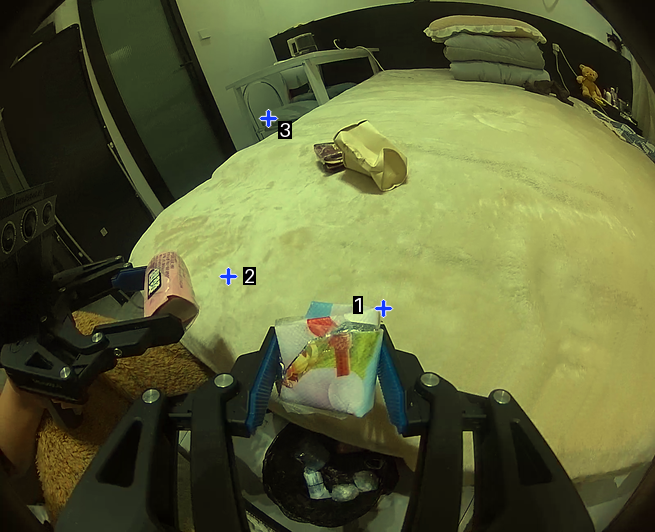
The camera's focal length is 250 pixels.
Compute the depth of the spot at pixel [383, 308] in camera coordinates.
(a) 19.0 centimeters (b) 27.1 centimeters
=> (a) 19.0 centimeters
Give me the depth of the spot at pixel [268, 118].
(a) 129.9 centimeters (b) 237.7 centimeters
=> (a) 129.9 centimeters
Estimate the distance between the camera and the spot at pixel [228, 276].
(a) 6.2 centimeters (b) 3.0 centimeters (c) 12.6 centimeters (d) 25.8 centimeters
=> (d) 25.8 centimeters
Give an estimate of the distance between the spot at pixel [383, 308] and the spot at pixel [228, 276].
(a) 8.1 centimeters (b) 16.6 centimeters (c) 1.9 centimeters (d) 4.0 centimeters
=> (b) 16.6 centimeters
